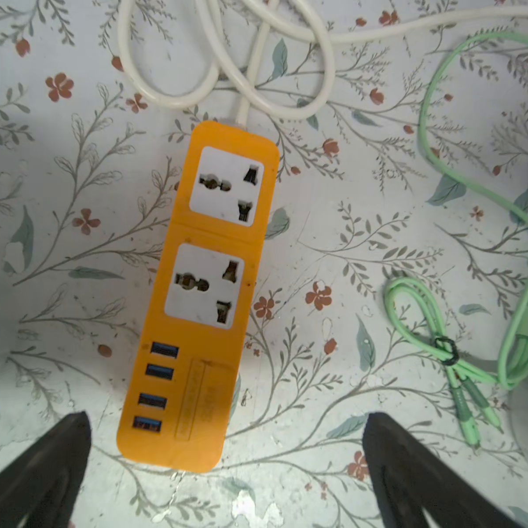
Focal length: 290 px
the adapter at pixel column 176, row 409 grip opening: 5cm
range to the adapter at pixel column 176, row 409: 13cm
